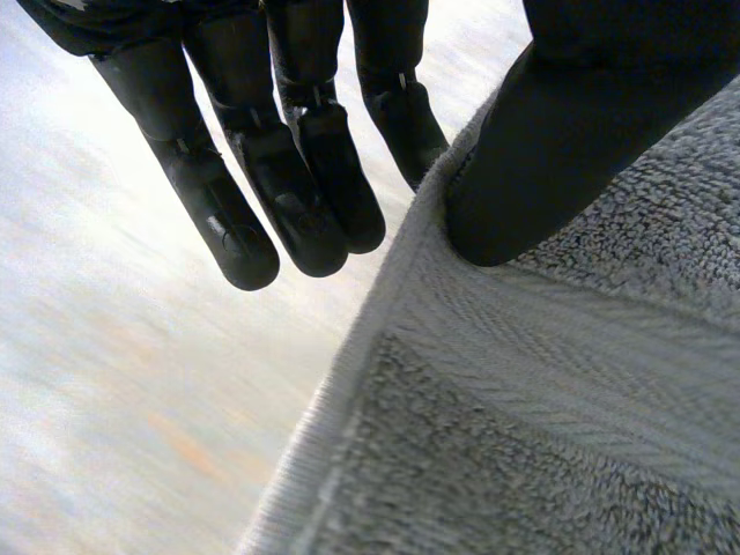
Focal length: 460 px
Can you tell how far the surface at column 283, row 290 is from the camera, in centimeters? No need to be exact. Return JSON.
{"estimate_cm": 56}
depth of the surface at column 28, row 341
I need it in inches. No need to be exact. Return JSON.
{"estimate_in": 22}
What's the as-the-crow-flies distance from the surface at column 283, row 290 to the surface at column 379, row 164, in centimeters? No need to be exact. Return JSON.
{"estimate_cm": 22}
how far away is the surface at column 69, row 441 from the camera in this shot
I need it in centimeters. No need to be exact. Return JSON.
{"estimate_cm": 52}
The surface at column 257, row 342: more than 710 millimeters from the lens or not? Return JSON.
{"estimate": false}
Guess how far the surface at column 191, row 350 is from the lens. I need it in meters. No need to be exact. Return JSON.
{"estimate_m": 0.54}
